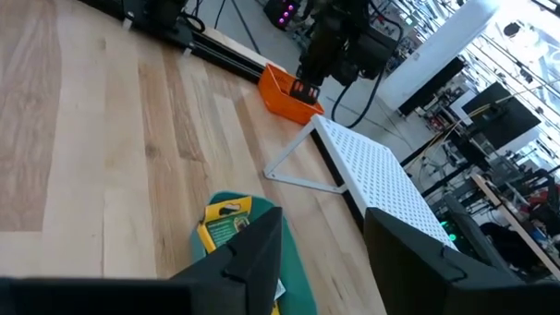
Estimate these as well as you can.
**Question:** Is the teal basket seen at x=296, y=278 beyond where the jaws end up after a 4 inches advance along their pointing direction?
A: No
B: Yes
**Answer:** B

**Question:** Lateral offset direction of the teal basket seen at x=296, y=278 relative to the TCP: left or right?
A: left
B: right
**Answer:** A

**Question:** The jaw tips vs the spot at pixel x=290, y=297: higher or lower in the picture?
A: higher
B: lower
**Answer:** A

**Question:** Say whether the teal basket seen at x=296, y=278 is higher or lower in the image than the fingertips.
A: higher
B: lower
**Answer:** B

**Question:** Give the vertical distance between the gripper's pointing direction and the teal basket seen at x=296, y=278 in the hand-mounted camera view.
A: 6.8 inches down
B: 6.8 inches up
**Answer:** A

